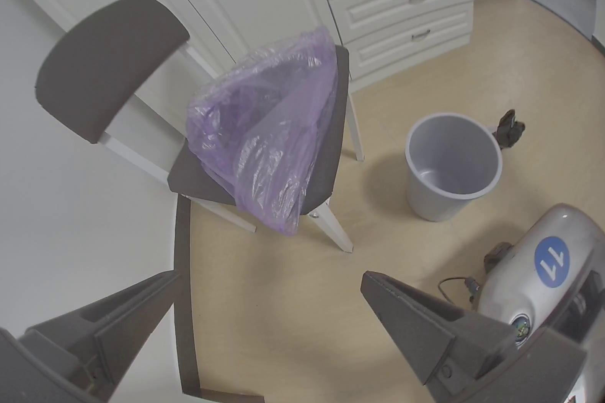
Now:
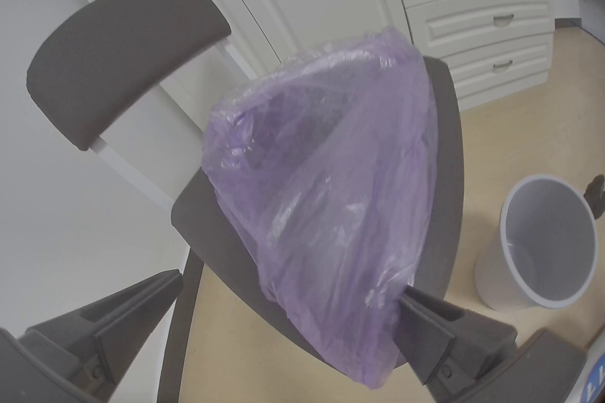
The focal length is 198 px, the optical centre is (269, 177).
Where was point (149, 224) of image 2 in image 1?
[136, 213]
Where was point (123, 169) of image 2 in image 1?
[128, 154]
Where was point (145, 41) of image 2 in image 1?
[129, 53]
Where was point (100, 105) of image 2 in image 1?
[105, 106]
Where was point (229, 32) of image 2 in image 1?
[188, 37]
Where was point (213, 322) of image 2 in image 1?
[210, 286]
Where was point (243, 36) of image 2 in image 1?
[196, 37]
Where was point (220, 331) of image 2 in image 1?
[218, 291]
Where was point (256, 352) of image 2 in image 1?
[253, 297]
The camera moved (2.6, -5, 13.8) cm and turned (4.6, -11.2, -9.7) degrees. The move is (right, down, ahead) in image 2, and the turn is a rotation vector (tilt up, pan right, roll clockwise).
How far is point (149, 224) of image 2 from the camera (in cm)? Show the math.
Same point in image 1: (136, 213)
Lens distortion: too large to triangulate
Estimated depth ≈ 66.1 cm
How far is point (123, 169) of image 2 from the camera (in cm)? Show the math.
Same point in image 1: (128, 154)
Lens distortion: too large to triangulate
Estimated depth ≈ 28.0 cm
